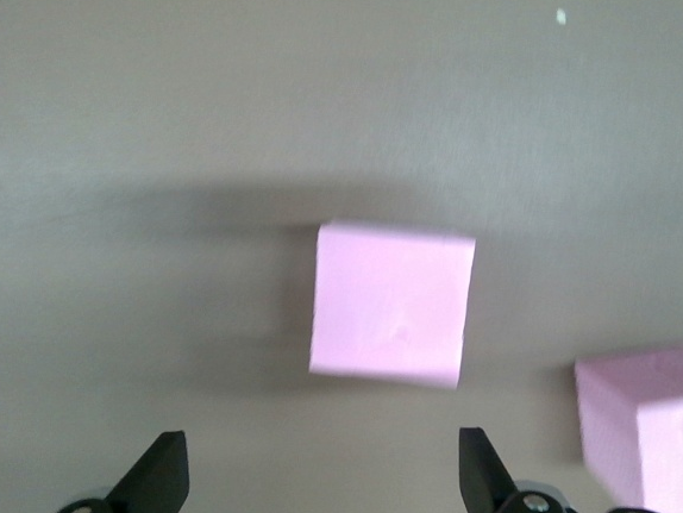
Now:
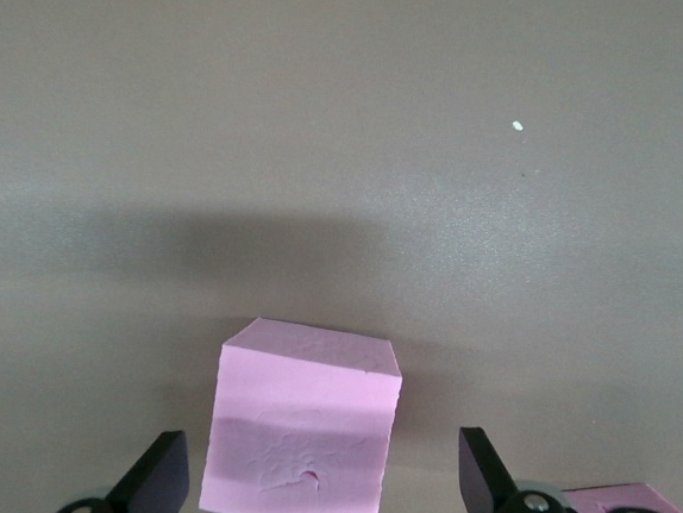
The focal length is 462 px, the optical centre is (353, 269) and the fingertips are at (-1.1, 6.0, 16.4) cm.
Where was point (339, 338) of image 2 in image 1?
[410, 225]
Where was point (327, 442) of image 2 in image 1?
[415, 301]
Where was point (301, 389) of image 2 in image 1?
[389, 260]
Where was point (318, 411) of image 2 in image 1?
[405, 276]
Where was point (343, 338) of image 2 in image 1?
[413, 226]
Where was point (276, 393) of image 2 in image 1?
[368, 265]
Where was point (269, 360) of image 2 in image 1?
[359, 239]
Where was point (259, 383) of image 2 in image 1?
[353, 258]
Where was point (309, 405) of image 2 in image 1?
[397, 272]
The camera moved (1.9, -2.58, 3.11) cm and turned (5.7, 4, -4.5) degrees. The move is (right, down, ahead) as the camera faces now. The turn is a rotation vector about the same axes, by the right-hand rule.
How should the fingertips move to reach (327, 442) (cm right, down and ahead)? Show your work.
In image 1: (415, 301)
Lens distortion: small
Without the rotation = (415, 301) rotated by (-5.7, -4, 4.5) degrees = (378, 351)
Shift in y = 351 - 442 = -91 px
Pixels from centre = 351 - 269 = 82 px
Depth = (focal length * move down - pixels from centre * move ahead) / shift = (462 * (-2.58) - 82 * 3.11) / (-91) = (-1191.96 - 255.02) / (-91) = -1446.98 / (-91) = 15.9 cm
Right of the camera = (x - centre x) * depth / focal length = (327 - 353) * 15.9 / 462 = -0.9 cm
Down from the camera = (y - centre y) * depth / focal length = (442 - 269) * 15.9 / 462 = 6.0 cm
Offset = (right, down, depth) - fingertips = (-0.9, 6.0, 15.9) - (-1.1, 6.0, 16.4) = (0.2, 0.0, -0.5) cm
Between the fingers? yes
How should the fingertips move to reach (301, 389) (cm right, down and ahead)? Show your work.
In image 1: (389, 260)
Lens distortion: small
Without the rotation = (389, 260) rotated by (-5.7, -4, 4.5) degrees = (356, 308)
Shift in y = 308 - 389 = -81 px
Pixels from centre = 308 - 269 = 39 px
Depth = (focal length * move down - pixels from centre * move ahead) / shift = (462 * (-2.58) - 39 * 3.11) / (-81) = (-1191.96 - 121.29) / (-81) = -1313.25 / (-81) = 16.2 cm
Right of the camera = (x - centre x) * depth / focal length = (301 - 353) * 16.2 / 462 = -1.8 cm
Down from the camera = (y - centre y) * depth / focal length = (389 - 269) * 16.2 / 462 = 4.2 cm
Offset = (right, down, depth) - fingertips = (-1.8, 4.2, 16.2) - (-1.1, 6.0, 16.4) = (-0.7, -1.8, -0.2) cm
Between the fingers? maybe
